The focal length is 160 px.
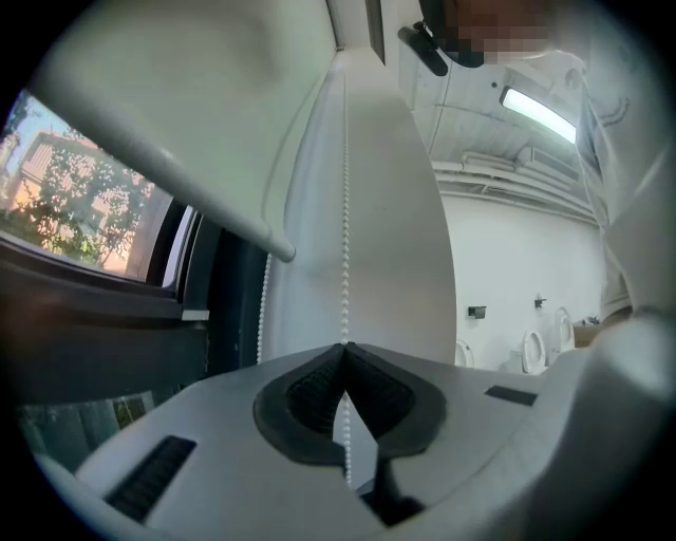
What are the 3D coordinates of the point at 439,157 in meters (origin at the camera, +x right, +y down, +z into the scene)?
(1.221, -1.352, 1.525)

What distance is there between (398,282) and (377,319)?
0.146ft

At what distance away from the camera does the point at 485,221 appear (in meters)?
1.549

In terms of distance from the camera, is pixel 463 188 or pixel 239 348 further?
pixel 463 188

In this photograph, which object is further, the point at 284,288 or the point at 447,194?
the point at 447,194

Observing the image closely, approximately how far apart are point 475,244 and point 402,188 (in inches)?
79.69

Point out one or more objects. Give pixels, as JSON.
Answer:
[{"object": "blind", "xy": [190, 96]}, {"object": "chain", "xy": [344, 212]}]

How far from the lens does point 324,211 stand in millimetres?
199

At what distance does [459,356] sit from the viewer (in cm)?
116.9

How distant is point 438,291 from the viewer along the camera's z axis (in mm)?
151

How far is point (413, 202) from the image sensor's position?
17.8 cm

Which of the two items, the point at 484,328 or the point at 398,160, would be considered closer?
the point at 398,160

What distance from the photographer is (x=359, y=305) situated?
165mm

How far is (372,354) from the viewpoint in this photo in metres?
0.085

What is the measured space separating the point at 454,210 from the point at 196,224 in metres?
2.286

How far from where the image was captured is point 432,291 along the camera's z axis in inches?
6.00

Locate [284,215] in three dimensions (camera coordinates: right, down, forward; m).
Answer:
(-0.078, -0.076, 0.212)

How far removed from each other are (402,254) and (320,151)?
21.5 cm
